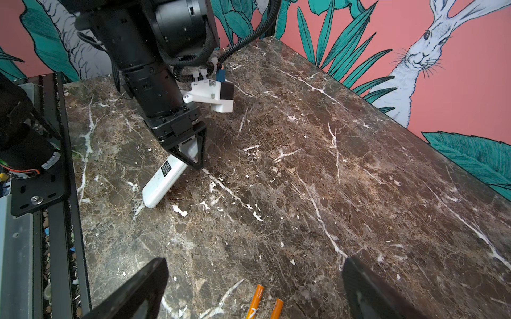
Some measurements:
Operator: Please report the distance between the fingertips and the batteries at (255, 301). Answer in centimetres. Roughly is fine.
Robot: approx. 19 cm
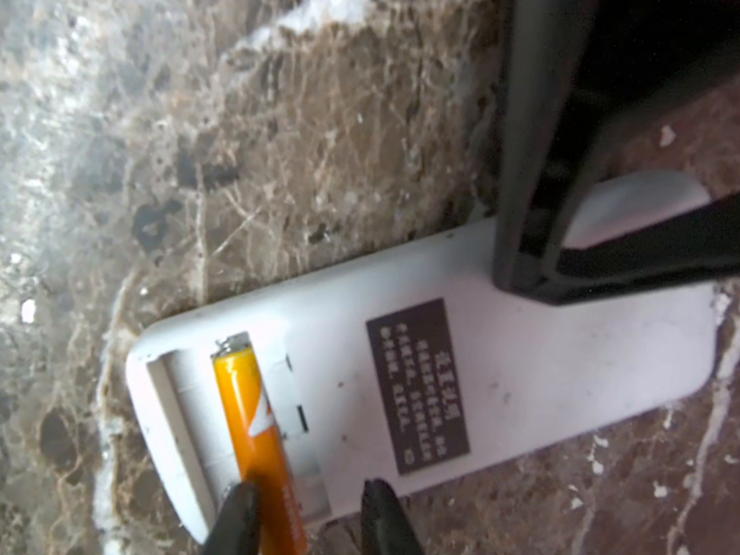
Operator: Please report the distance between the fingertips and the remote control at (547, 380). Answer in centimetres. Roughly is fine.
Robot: approx. 6 cm
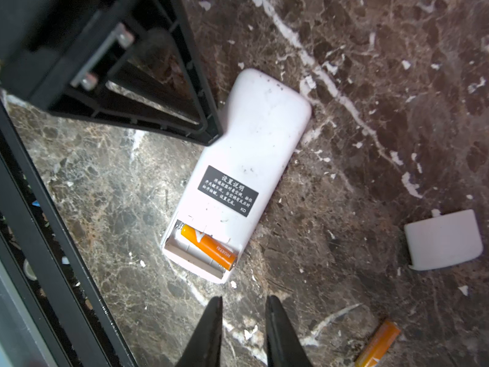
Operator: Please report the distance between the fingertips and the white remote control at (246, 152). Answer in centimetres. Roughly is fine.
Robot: approx. 8 cm
